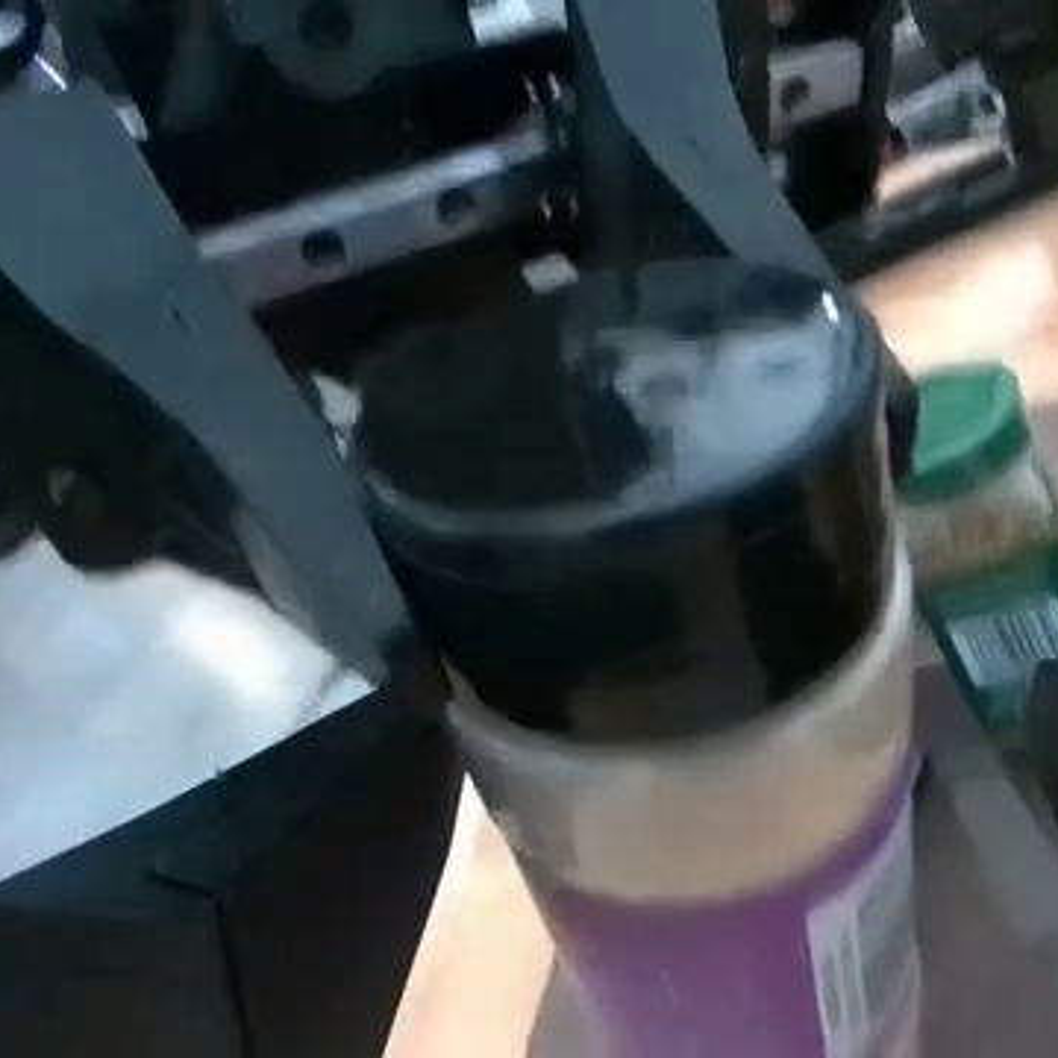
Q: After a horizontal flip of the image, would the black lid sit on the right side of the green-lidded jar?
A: yes
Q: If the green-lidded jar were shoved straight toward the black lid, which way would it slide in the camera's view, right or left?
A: left
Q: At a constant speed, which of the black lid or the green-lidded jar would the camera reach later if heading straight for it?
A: the green-lidded jar
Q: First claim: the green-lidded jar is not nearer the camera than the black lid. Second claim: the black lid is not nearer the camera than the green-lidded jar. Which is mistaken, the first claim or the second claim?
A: the second claim
